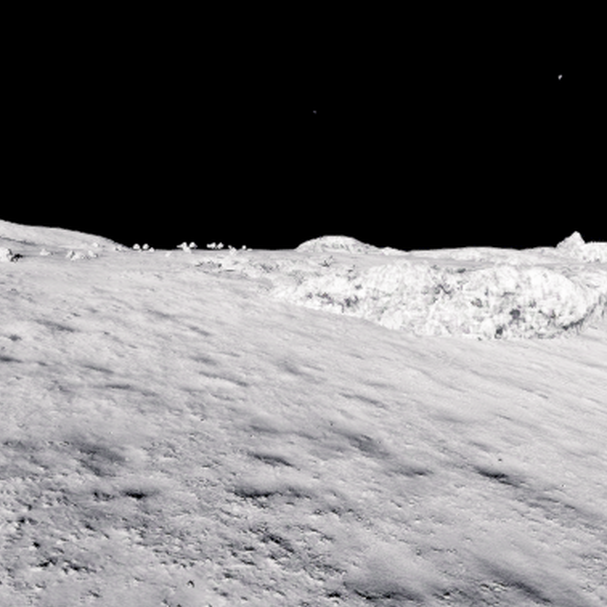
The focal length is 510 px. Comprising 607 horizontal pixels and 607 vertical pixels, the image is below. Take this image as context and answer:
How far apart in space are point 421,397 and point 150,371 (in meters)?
5.97

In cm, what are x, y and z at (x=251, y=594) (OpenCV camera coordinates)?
(-43, 260, 500)

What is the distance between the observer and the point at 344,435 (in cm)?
930

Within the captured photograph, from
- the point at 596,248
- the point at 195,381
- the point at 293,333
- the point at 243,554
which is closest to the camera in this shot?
the point at 243,554

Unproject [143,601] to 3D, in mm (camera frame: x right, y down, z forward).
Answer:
(-1302, 2469, 4756)

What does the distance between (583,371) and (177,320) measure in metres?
12.5

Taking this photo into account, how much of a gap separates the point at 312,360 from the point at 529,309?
335 inches

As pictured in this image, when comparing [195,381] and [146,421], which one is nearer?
[146,421]

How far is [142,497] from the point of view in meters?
6.50

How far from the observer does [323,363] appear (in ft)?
44.3

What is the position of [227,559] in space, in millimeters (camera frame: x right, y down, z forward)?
(-716, 2507, 5485)

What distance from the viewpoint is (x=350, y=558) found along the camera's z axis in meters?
5.75

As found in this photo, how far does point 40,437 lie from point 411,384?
800cm

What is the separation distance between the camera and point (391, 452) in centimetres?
888

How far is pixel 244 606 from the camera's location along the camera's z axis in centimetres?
484

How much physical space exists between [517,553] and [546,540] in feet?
2.25

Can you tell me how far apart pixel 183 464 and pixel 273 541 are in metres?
2.06

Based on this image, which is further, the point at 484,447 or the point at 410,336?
the point at 410,336

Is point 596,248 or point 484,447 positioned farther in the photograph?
point 596,248

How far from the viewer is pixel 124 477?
6912mm

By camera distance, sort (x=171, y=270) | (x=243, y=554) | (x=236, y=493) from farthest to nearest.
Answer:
(x=171, y=270) → (x=236, y=493) → (x=243, y=554)

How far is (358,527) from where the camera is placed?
636cm

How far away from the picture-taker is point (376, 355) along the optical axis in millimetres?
14668
